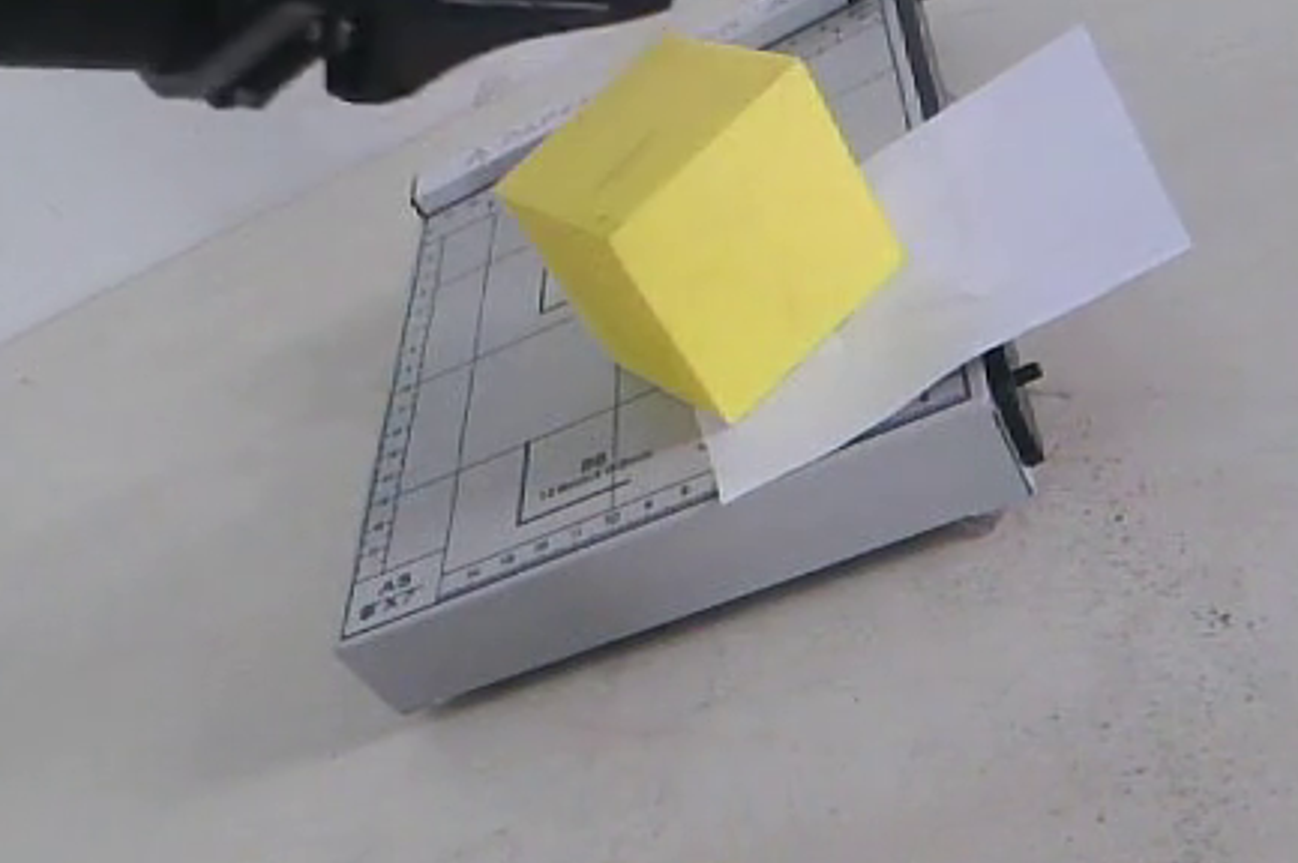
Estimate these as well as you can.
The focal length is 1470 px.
Operator: I'm curious how wide the yellow cube is. Use a full sentence.
Robot: The yellow cube is approximately 3.1 inches in width.
Operator: What distance separates the yellow cube from the camera? Use a full sentence.
Robot: Looking through the camera, the yellow cube is about 13.0 inches away.
Operator: What's the straight distance from the yellow cube @ (705, 217) over to the paper @ (1026, 199)? Use a full sentence.
Robot: The real-world distance between the yellow cube @ (705, 217) and the paper @ (1026, 199) is approximately 3.1 inches.
